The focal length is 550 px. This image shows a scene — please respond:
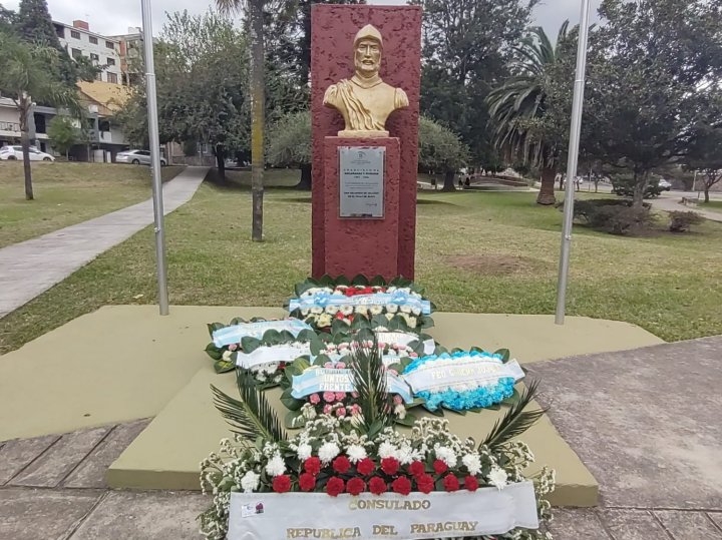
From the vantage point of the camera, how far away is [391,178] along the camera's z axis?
429 centimetres

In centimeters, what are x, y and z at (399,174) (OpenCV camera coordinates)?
(32, -78, 447)

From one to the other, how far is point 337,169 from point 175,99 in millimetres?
22059

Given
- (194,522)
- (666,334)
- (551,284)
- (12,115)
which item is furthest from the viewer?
(12,115)

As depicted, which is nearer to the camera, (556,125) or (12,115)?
(556,125)

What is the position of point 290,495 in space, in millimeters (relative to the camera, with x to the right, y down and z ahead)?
(-232, 741, 1794)

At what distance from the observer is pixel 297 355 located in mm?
3203

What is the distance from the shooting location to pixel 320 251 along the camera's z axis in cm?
486

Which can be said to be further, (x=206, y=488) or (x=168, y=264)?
(x=168, y=264)

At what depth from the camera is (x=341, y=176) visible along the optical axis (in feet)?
14.0

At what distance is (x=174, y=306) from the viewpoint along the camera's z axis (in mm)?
5344

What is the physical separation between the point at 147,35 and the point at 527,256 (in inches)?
271

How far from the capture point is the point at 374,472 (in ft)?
6.00

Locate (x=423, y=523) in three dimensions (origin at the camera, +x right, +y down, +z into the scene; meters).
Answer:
(0.21, 0.84, 1.82)

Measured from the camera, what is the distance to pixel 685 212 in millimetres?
15164

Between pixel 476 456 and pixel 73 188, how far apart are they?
77.3 feet

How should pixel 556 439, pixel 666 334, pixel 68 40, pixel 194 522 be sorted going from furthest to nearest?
pixel 68 40 → pixel 666 334 → pixel 556 439 → pixel 194 522

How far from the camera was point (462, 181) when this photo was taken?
3928cm

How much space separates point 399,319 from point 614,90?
1233 cm

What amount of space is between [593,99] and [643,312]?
9.76 metres

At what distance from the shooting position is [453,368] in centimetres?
294

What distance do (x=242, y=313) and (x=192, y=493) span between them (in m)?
2.80

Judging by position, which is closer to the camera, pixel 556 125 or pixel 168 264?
pixel 168 264
